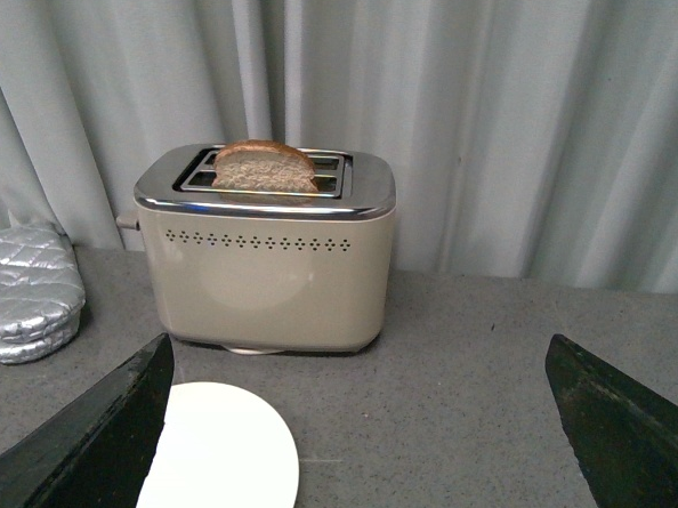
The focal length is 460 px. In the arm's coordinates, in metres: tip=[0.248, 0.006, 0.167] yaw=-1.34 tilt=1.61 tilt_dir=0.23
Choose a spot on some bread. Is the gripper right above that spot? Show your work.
Bread: pixel (250, 164)
Where the gripper would land: below the image
Gap right in the image ≈ -0.066 m
Gap up in the image ≈ 0.315 m
Image right, in the arm's axes = (cos(yaw), sin(yaw)) = (cos(-1.34), sin(-1.34)) = (0.229, -0.973)
Image up, in the arm's axes = (-sin(yaw), cos(yaw)) = (0.973, 0.229)
Move = gap right × image right + gap up × image up = -0.066 × (0.229, -0.973) + 0.315 × (0.973, 0.229) = (0.291, 0.136) m
Goal = tip + move = (0.248, 0.006) + (0.291, 0.136) = (0.539, 0.142) m
Distance to move = √(0.291² + 0.136²) = 0.321 m
Lined up (within 0.02 m)? 0.321 ≥ 0.02, so no
